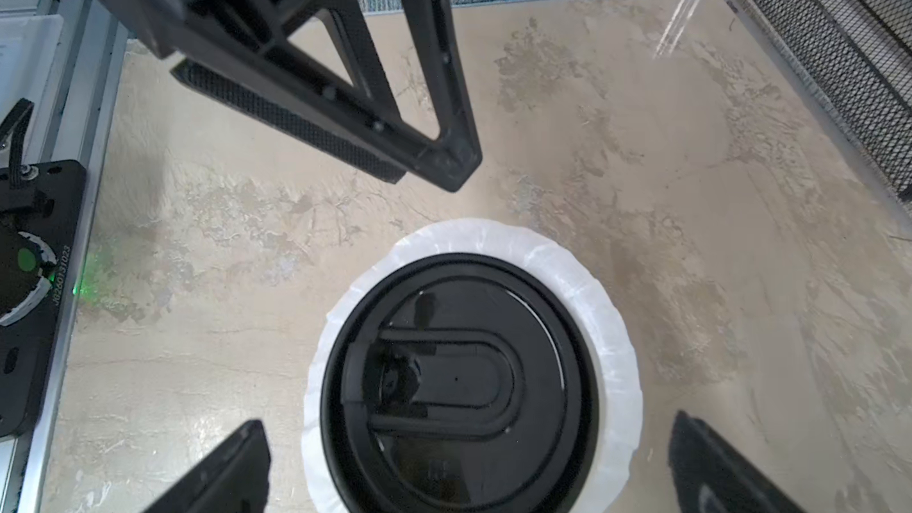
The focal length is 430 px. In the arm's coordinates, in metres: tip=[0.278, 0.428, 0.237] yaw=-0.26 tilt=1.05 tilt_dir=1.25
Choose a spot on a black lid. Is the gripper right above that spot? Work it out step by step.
Black lid: pixel (461, 415)
Going straight down, the gripper lands at: (461, 467)
Offset right in the image ~ 0.000 m
Offset up in the image ~ 0.013 m
Image right, in the arm's axes = (cos(yaw), sin(yaw)) = (cos(-0.26), sin(-0.26)) = (0.966, -0.257)
Image up, in the arm's axes = (-sin(yaw), cos(yaw)) = (0.257, 0.966)
Move = offset right * image right + offset up * image up = 0.000 * (0.966, -0.257) + 0.013 * (0.257, 0.966) = (0.003, 0.013) m
New position = tip + move = (0.278, 0.428) + (0.003, 0.013) = (0.281, 0.441) m
Distance to move = sqrt(0.003**2 + 0.013**2) = 0.013 m
Lined up (within 0.02 m)? 0.013 < 0.02, so yes
